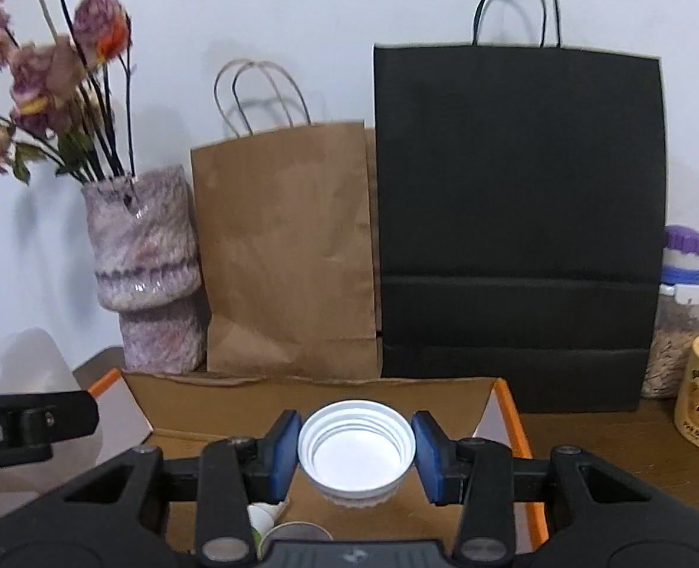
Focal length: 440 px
> Work out whether the point at (171, 230) or the point at (55, 118) is the more distant one. Use a full sentence.
Depth comparison of the point at (171, 230) and the point at (55, 118): the farther is the point at (171, 230).
> Compared to the point at (479, 69), how much farther from the lens is the point at (373, 186)? Use a full sentence.
The distance from the camera to the point at (373, 186) exceeds that to the point at (479, 69) by 11.3 cm.
> Give me the depth of the seed container @ (680, 328). Use a full sentence.
In camera coordinates, the seed container @ (680, 328) has a depth of 32.7 cm.
> What's the distance from my viewpoint to the white ribbed lid @ (355, 452)? Use a full sentence.
In camera coordinates, the white ribbed lid @ (355, 452) has a depth of 11.9 cm.
